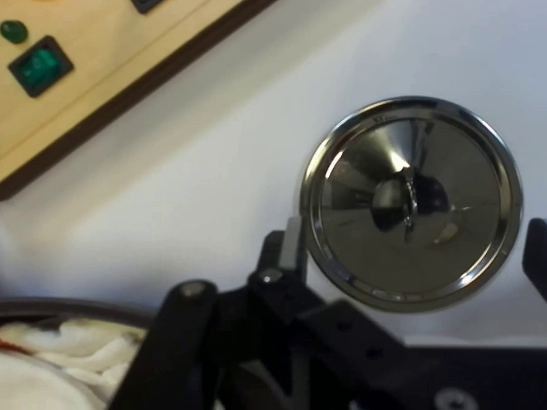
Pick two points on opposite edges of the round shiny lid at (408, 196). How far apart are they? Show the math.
True size: about 9.5 cm
Edges: (388, 99), (433, 309)
Apparent size = sqrt((433 - 388)^2 + (309 - 99)^2) = 215 px
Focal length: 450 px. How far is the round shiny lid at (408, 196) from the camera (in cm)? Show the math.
Distance = focal length * true size / apparent size = 450 * 9.5 / 215 = 19.9 cm
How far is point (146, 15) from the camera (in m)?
0.177
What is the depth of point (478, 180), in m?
0.194
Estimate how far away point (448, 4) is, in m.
0.194
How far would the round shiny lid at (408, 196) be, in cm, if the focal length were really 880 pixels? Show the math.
Distance = focal length * true size / apparent size = 880 * 9.5 / 215 = 38.9 cm
